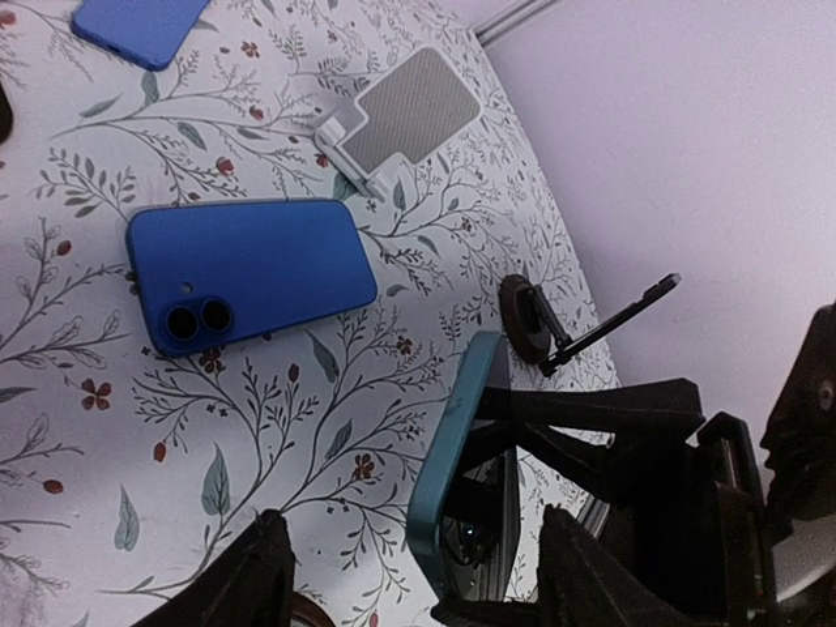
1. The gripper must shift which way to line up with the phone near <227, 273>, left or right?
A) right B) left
B
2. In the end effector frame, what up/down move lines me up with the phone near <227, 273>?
Up: 1.4 centimeters.
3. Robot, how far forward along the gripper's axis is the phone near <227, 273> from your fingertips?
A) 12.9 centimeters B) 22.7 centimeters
A
